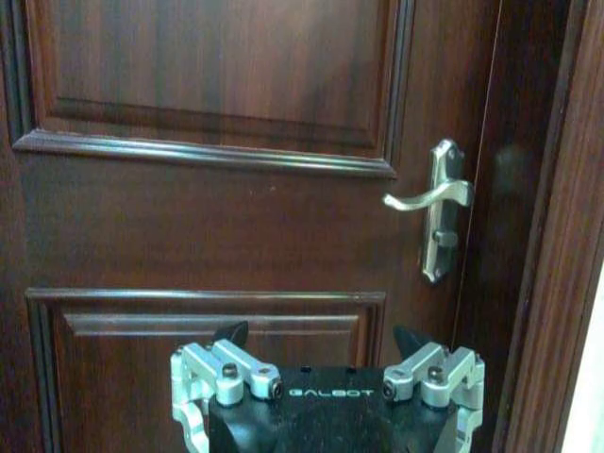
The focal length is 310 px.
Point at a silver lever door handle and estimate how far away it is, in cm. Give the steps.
Pixel: (458, 191)
Endpoints: (383, 199), (472, 192)
Size in pixels = √((472 - 383)² + (199 - 192)²) = 89 px
Physical size ≈ 11.6 cm
Distance from the camera = focal length · physical size / size in pixels = 310 · 11.6 / 89 = 40.4 cm
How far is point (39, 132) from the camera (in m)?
0.35
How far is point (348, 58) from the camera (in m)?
0.39
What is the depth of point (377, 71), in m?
0.40
